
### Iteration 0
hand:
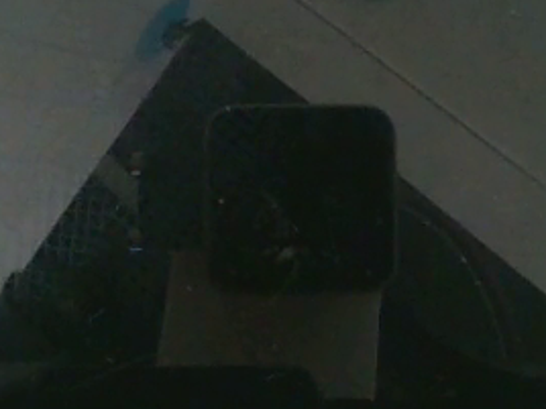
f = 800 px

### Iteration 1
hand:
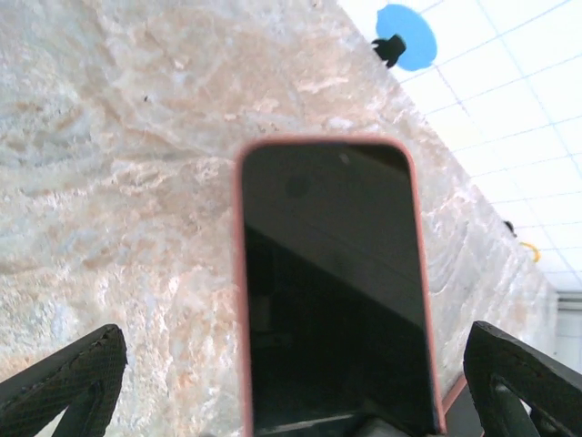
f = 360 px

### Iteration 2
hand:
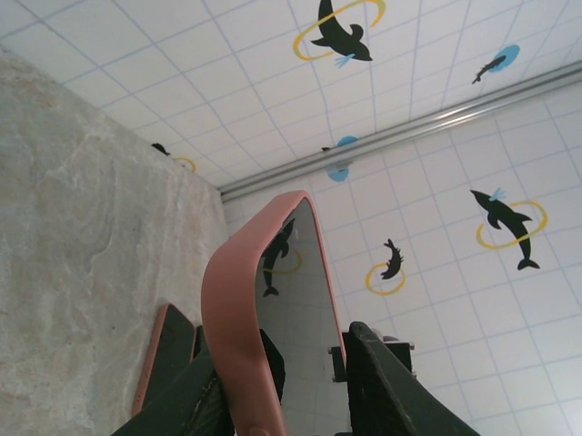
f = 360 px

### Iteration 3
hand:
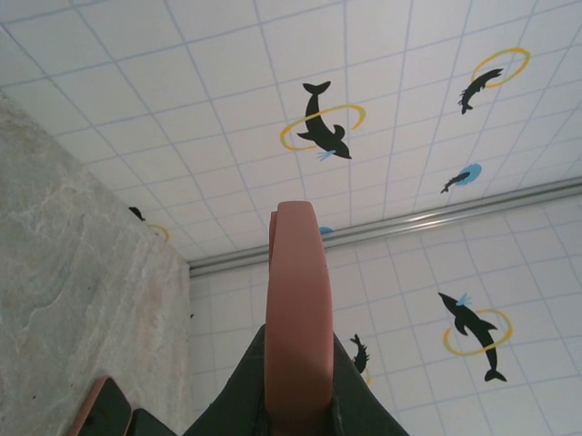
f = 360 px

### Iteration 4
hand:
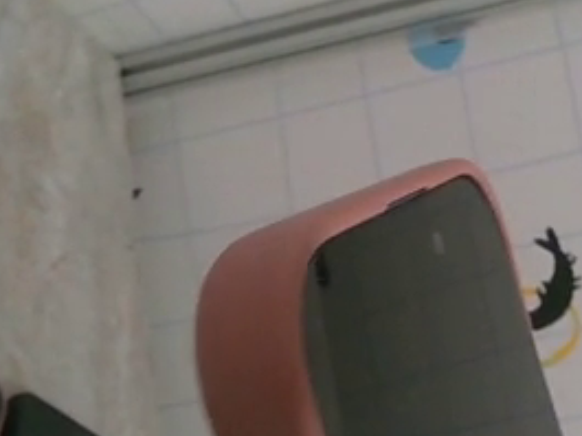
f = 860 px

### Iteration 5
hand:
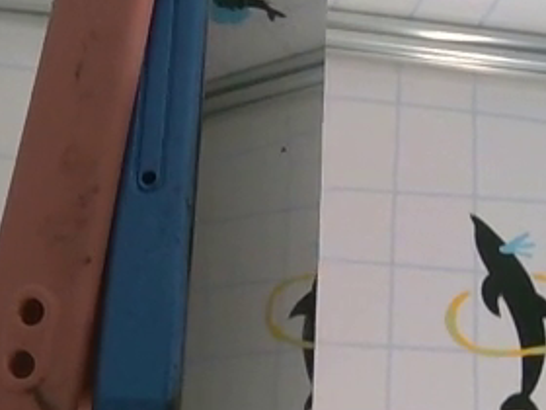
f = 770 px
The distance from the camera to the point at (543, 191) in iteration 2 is seventy centimetres.
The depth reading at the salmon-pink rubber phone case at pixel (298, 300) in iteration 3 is seven centimetres.
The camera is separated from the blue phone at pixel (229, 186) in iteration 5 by eight centimetres.
